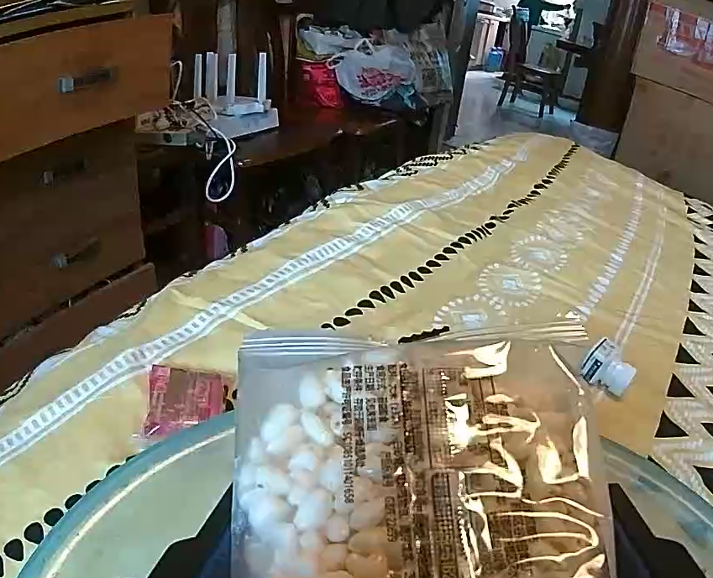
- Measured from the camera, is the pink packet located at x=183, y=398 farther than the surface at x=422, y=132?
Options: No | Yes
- No
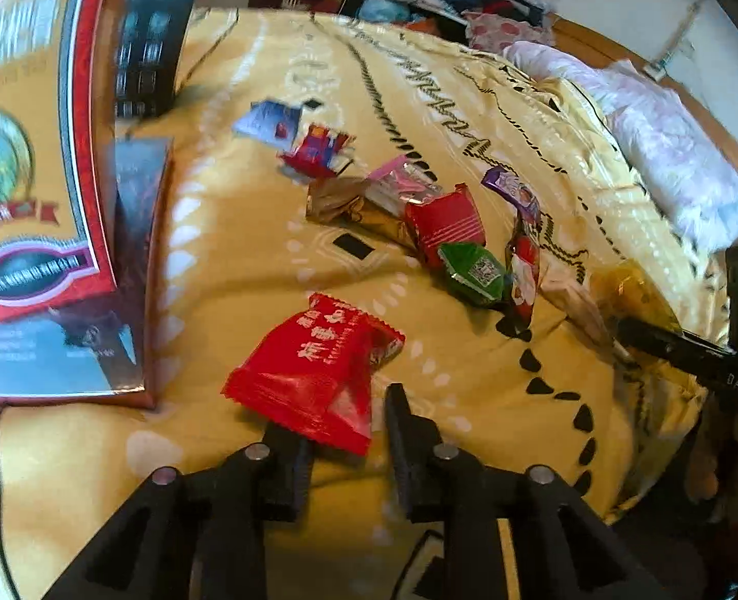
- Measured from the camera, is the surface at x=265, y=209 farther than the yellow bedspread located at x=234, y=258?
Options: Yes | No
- Yes
